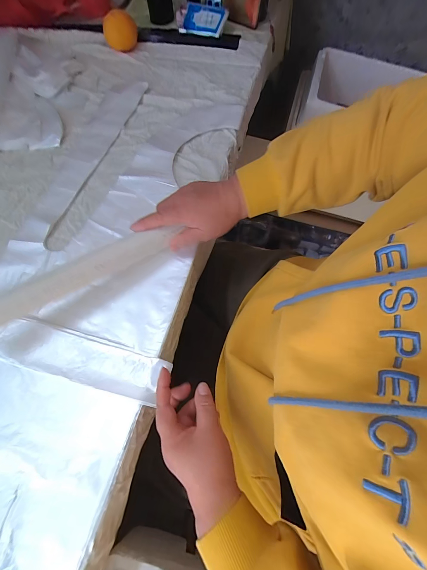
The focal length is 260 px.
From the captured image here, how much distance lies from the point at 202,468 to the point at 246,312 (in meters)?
0.211

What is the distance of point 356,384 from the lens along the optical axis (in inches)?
7.51

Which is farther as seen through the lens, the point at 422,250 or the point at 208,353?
the point at 208,353

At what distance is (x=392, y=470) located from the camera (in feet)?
0.473

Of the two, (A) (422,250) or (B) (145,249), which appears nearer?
(A) (422,250)

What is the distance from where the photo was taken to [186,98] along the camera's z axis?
550mm

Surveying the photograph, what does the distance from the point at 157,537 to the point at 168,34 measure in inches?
40.17

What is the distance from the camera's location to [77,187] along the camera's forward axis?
0.466 metres

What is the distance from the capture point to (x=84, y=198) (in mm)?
463

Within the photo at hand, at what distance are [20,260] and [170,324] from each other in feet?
0.880

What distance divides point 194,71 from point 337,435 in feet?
2.267

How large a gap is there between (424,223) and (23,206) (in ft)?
1.848

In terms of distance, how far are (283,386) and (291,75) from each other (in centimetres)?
120.2

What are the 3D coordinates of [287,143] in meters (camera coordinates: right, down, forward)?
(0.091, -0.173, 0.325)

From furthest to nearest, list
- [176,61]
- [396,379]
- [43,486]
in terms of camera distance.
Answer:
[176,61], [43,486], [396,379]

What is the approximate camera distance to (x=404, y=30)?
0.754m

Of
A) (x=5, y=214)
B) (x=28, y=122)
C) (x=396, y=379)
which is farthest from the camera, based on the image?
(x=28, y=122)

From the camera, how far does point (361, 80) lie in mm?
857

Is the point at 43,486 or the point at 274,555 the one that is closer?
the point at 274,555

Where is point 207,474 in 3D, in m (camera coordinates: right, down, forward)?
(-0.007, 0.196, 0.265)

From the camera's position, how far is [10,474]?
302 mm

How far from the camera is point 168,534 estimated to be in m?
0.427

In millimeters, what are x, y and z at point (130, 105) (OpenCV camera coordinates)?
(-171, -365, 533)
